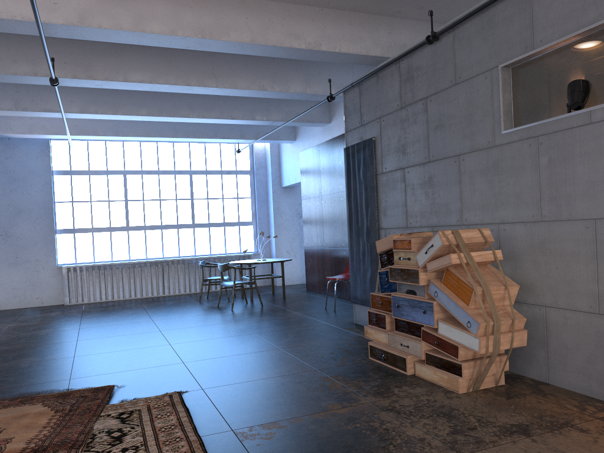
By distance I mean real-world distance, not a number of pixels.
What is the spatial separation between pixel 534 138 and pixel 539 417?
7.17 feet

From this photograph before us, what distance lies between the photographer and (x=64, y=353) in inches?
254

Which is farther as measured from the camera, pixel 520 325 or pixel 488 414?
pixel 520 325

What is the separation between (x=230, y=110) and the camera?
31.4ft

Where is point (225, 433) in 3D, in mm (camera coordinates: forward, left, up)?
(3568, 677, -1334)

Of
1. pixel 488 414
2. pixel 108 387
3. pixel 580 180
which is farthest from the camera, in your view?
pixel 108 387

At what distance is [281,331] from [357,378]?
258 centimetres

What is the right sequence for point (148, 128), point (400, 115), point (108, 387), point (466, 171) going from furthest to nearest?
point (148, 128)
point (400, 115)
point (466, 171)
point (108, 387)

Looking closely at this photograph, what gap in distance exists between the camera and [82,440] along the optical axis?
3.48 meters

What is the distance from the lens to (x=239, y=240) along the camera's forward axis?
1336 cm

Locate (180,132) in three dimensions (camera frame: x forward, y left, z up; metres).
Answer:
(11.12, 3.07, 2.25)

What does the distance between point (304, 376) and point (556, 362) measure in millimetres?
2178

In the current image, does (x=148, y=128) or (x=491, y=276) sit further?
(x=148, y=128)

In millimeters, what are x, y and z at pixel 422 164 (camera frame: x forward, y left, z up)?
(5758, -1084, 805)

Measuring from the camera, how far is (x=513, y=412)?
3.69m

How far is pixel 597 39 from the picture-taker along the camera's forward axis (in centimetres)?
384

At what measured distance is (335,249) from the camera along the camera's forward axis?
10378 mm

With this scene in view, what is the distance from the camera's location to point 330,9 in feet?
20.3

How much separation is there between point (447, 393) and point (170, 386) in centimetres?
247

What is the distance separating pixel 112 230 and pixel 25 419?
28.8 feet

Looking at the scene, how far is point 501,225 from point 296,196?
359 inches

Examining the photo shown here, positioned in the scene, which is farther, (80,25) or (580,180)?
(80,25)

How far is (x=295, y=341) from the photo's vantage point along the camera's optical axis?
6.42 meters
